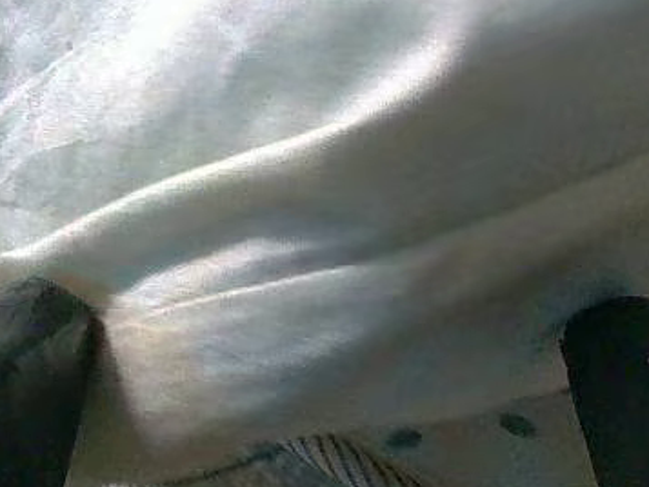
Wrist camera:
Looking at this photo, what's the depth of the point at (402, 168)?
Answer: Somewhere near 0.078 metres.
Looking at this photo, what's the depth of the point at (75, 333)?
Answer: Somewhere near 0.090 metres.
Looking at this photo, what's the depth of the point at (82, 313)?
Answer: Somewhere near 0.094 metres.
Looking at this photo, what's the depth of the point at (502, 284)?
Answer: Somewhere near 0.088 metres.
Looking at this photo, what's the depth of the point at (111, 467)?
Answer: Somewhere near 0.103 metres.
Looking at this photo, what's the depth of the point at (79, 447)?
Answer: Somewhere near 0.102 metres.
